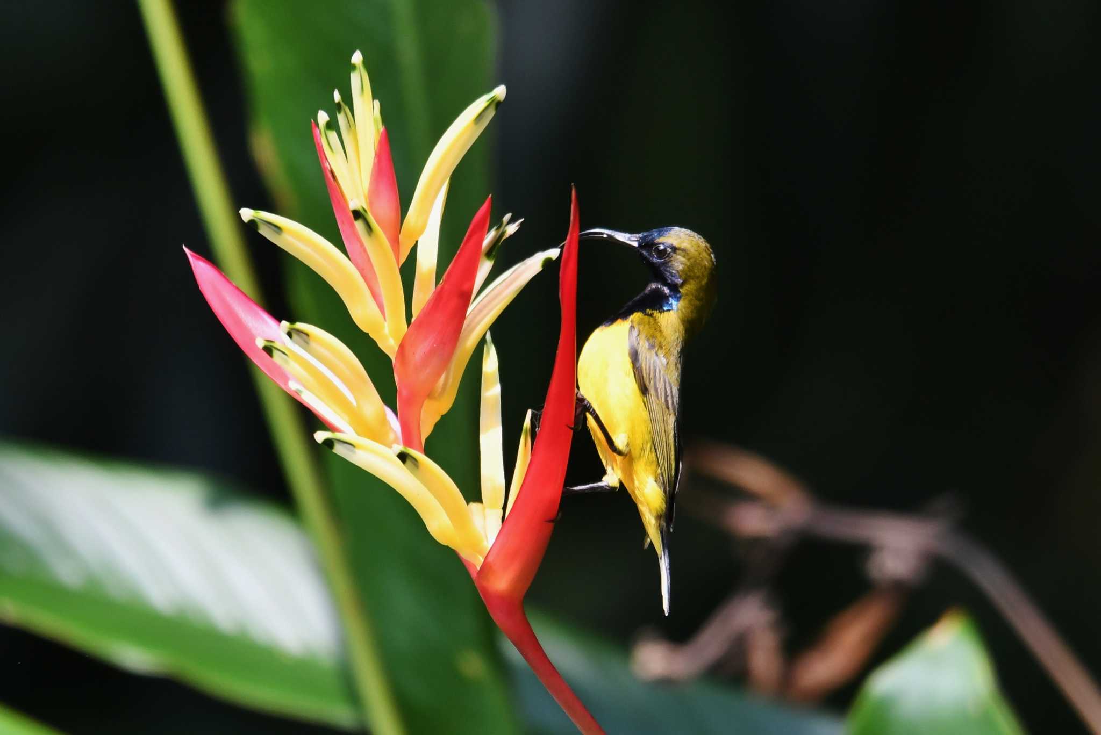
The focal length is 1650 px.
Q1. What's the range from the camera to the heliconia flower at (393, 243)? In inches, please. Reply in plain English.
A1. The camera is separated from the heliconia flower at (393, 243) by 15.7 inches.

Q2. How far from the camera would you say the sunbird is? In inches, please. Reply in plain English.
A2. Along the camera's viewing axis, the sunbird is 18.0 inches out.

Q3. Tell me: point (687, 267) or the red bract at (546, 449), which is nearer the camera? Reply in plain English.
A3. Comparing how far point (687, 267) and the red bract at (546, 449) are from the camera, the nearer is the red bract at (546, 449).

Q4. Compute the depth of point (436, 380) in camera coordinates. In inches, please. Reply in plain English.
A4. Point (436, 380) has a depth from the camera of 15.3 inches.

